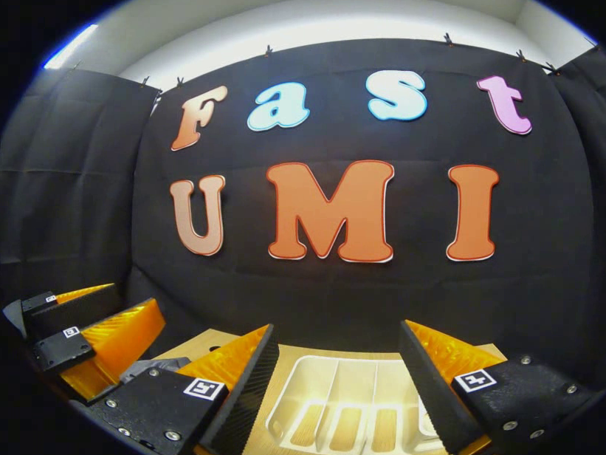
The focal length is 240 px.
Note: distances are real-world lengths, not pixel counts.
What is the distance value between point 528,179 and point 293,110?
78.4 centimetres

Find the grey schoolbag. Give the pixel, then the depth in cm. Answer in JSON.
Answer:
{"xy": [167, 363], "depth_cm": 51.2}

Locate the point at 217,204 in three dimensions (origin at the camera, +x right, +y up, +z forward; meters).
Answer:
(-0.296, 0.090, 0.779)

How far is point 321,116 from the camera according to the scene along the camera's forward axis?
2.116 feet

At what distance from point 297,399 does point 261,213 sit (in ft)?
1.959

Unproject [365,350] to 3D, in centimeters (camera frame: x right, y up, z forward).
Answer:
(19.9, -47.5, 68.9)

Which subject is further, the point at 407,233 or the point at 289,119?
the point at 289,119

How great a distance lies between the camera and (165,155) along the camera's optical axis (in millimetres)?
873

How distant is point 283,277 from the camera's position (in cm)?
73.6

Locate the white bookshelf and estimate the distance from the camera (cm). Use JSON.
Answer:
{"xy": [349, 408], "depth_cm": 38.9}

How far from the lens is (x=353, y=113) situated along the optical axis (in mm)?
613

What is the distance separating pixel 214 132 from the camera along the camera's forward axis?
782 mm

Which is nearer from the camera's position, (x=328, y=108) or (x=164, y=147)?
(x=328, y=108)

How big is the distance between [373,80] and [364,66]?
85mm

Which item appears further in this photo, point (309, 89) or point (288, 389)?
point (309, 89)

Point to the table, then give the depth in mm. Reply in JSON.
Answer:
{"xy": [209, 342], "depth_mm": 778}

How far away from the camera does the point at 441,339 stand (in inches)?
4.03

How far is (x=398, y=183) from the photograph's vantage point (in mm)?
589

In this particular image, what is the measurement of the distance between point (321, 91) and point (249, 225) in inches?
21.25

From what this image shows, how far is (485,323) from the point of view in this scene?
543 mm
